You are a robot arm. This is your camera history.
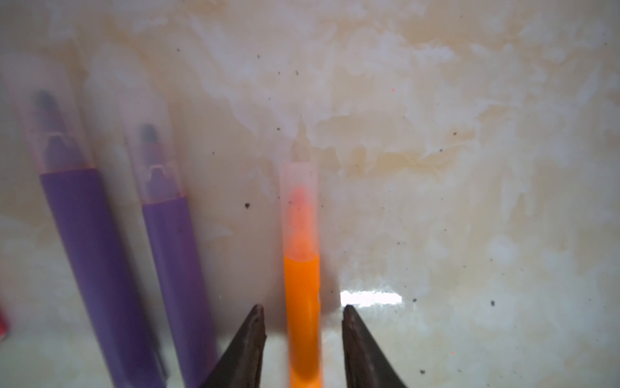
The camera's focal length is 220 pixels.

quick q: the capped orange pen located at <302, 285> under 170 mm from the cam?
Yes
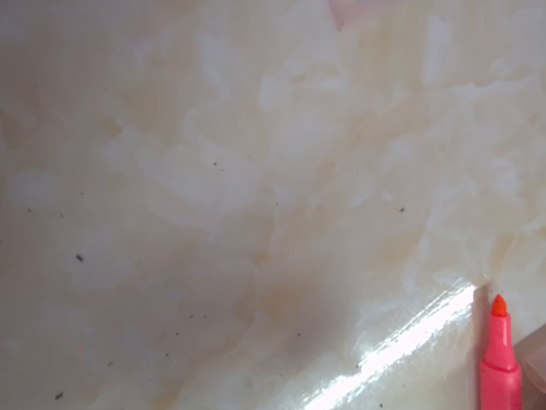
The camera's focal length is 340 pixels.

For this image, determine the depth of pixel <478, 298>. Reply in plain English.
It's roughly 126 mm from the lens.
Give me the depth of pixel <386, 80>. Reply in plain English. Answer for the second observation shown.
It's 129 mm away.
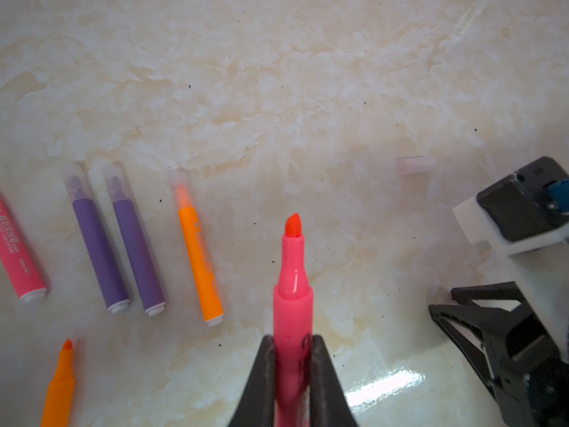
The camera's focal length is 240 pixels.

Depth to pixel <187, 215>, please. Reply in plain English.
It's roughly 217 mm from the lens.
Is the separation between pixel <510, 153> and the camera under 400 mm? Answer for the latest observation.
Yes
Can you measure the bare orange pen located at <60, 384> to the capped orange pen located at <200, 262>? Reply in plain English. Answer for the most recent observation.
124 mm
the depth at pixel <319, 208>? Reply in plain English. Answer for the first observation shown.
96 mm or so.
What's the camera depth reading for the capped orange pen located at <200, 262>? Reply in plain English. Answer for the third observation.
206 mm or so.
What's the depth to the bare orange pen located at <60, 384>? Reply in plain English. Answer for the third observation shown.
179 mm or so.
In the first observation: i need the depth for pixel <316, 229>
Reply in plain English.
Somewhere near 97 mm.
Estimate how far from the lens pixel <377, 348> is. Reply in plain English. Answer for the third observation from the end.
It's roughly 70 mm from the lens.
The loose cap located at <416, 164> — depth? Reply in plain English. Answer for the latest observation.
The loose cap located at <416, 164> sits about 258 mm away.
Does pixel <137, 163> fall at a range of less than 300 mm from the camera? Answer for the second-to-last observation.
Yes
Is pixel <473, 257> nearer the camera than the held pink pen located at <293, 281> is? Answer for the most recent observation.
No
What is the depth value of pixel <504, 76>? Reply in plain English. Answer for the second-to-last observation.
It's 126 mm away.
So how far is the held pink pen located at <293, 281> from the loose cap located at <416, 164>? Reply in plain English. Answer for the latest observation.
My estimate is 238 mm.
